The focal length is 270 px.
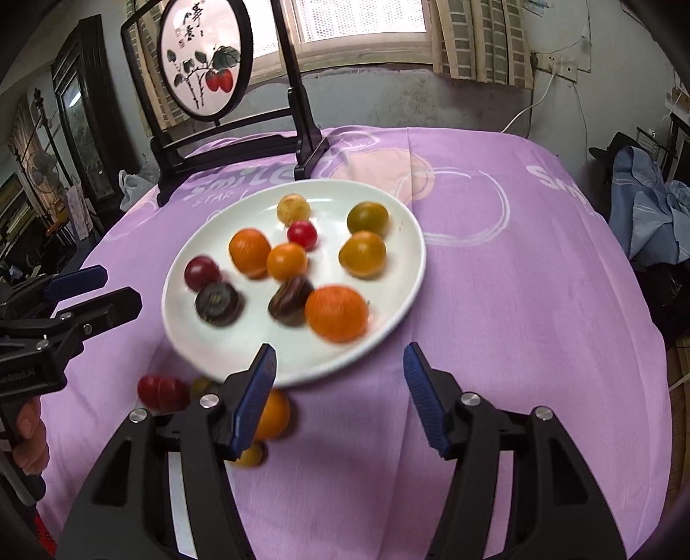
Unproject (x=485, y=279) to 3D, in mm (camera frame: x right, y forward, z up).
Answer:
(123, 204, 1)

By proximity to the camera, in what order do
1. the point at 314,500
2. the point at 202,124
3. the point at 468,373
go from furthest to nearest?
1. the point at 202,124
2. the point at 468,373
3. the point at 314,500

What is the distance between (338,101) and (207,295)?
0.948 metres

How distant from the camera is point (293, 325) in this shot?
0.691 ft

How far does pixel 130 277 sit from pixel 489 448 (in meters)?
0.438

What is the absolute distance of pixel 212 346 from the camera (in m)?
0.202

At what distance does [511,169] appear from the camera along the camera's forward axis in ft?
0.989

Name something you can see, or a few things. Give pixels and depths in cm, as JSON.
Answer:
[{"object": "orange", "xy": [274, 415], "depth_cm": 14.4}, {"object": "white plate", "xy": [401, 241], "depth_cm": 23.9}]

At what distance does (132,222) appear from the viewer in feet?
1.350

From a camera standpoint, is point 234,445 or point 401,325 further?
point 401,325

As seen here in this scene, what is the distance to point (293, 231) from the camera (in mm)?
254

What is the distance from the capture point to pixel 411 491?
0.117 m

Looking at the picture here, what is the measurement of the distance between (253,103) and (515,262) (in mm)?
1122

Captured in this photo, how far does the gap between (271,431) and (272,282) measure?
14.0cm

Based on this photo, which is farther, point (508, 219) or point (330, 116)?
point (330, 116)

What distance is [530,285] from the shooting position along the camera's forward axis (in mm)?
190

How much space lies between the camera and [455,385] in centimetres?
8.5

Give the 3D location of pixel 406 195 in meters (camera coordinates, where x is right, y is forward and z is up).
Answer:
(0.076, 0.294, 0.101)
